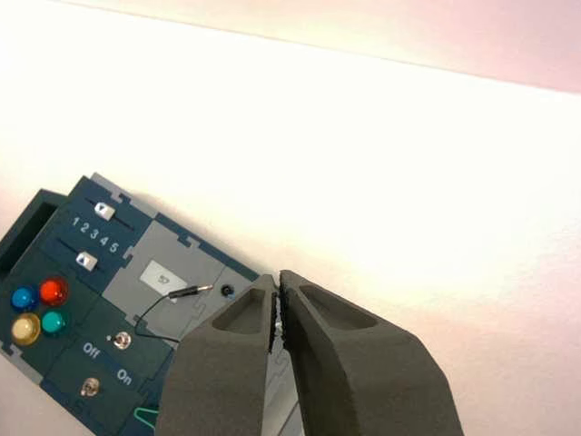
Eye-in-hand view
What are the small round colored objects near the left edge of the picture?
Colored buttons
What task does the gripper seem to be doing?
Working on an electronics task board
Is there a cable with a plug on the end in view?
Yes, a dark cable with a plug on its end is in view.
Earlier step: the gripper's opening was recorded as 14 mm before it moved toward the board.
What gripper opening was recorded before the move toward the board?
14 mm
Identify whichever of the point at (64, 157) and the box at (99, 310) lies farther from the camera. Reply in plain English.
The point at (64, 157) is deeper.
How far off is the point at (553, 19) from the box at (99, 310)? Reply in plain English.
About 58.3cm apart.
